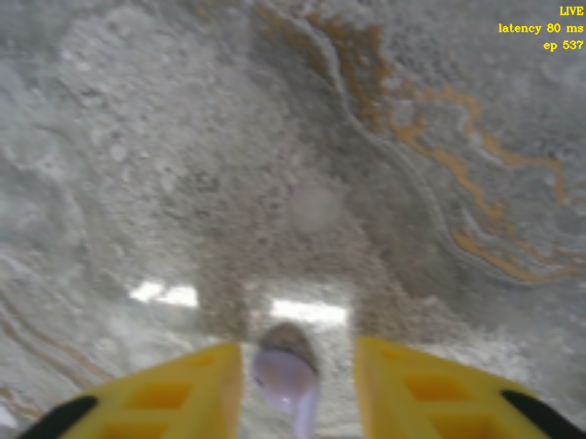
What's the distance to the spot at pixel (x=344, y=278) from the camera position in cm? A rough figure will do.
~9 cm

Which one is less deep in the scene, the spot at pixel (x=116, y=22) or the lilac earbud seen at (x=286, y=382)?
the spot at pixel (x=116, y=22)

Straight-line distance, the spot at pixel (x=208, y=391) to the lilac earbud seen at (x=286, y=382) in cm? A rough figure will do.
~4 cm

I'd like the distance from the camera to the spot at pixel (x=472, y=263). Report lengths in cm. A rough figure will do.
~9 cm

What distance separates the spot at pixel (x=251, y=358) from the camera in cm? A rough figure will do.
~10 cm

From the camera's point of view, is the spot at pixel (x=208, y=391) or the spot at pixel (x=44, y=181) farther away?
the spot at pixel (x=44, y=181)

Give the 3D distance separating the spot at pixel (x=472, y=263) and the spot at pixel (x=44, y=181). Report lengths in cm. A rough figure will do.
~11 cm

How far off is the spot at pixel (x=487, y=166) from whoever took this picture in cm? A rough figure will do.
~8 cm

